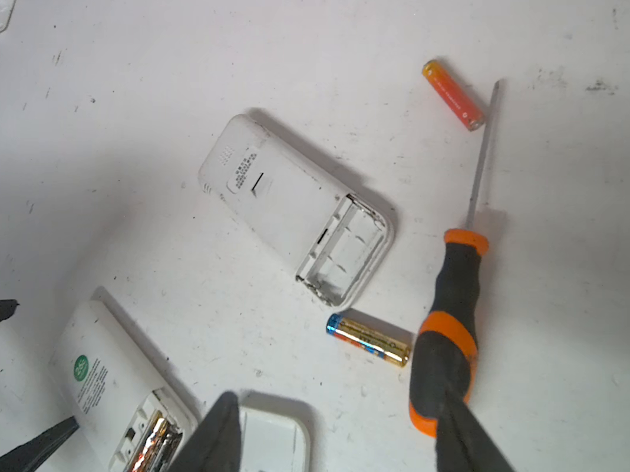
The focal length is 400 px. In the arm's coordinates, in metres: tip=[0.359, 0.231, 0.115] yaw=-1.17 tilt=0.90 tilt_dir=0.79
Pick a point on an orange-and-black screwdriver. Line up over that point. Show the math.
Orange-and-black screwdriver: pixel (444, 355)
Spot straight below the gripper: (420, 378)
Gap right in the image ≈ 0.011 m
Gap up in the image ≈ 0.008 m
Image right, in the arm's axes = (cos(yaw), sin(yaw)) = (cos(-1.17), sin(-1.17)) = (0.390, -0.921)
Image up, in the arm's axes = (-sin(yaw), cos(yaw)) = (0.921, 0.390)
Move = gap right × image right + gap up × image up = 0.011 × (0.390, -0.921) + 0.008 × (0.921, 0.390) = (0.012, -0.007) m
Target = tip + move = (0.359, 0.231) + (0.012, -0.007) = (0.371, 0.224) m
Length of the move = √(0.012² + (-0.007)²) = 0.014 m
Lined up already (within 0.02 m)? 0.014 < 0.02, so yes
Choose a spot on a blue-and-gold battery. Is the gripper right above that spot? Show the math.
Blue-and-gold battery: pixel (342, 326)
Spot straight below the gripper: (420, 378)
Gap right in the image ≈ -0.042 m
Gap up in the image ≈ 0.020 m
Image right, in the arm's axes = (cos(yaw), sin(yaw)) = (cos(-1.17), sin(-1.17)) = (0.390, -0.921)
Image up, in the arm's axes = (-sin(yaw), cos(yaw)) = (0.921, 0.390)
Move = gap right × image right + gap up × image up = -0.042 × (0.390, -0.921) + 0.020 × (0.921, 0.390) = (0.002, 0.046) m
Target = tip + move = (0.359, 0.231) + (0.002, 0.046) = (0.361, 0.277) m
Length of the move = √(0.002² + 0.046²) = 0.046 m
Lined up (within 0.02 m)? 0.046 ≥ 0.02, so no
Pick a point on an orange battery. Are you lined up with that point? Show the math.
Orange battery: pixel (456, 97)
Spot straight below the gripper: (420, 378)
Gap right in the image ≈ 0.025 m
Gap up in the image ≈ 0.121 m
Image right, in the arm's axes = (cos(yaw), sin(yaw)) = (cos(-1.17), sin(-1.17)) = (0.390, -0.921)
Image up, in the arm's axes = (-sin(yaw), cos(yaw)) = (0.921, 0.390)
Move = gap right × image right + gap up × image up = 0.025 × (0.390, -0.921) + 0.121 × (0.921, 0.390) = (0.121, 0.024) m
Target = tip + move = (0.359, 0.231) + (0.121, 0.024) = (0.480, 0.255) m
Length of the move = √(0.121² + 0.024²) = 0.123 m
Lined up (within 0.02 m)? 0.123 ≥ 0.02, so no
